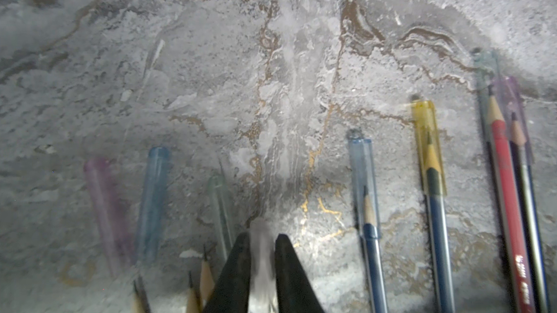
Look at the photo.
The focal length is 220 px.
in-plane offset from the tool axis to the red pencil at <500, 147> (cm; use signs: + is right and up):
(13.2, 2.4)
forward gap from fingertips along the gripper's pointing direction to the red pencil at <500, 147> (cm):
4.0
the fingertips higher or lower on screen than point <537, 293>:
higher
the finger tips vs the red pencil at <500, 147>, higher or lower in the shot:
lower
